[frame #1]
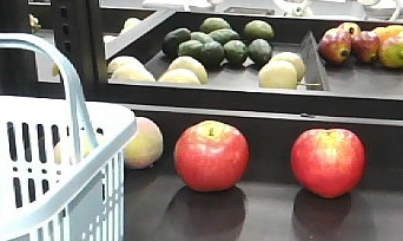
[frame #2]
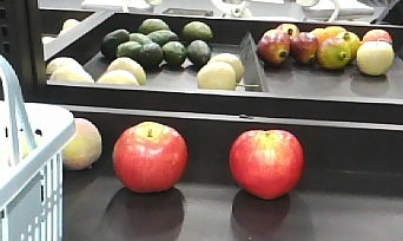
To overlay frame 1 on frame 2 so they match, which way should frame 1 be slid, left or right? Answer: Left.
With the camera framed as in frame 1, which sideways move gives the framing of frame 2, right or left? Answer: Right.
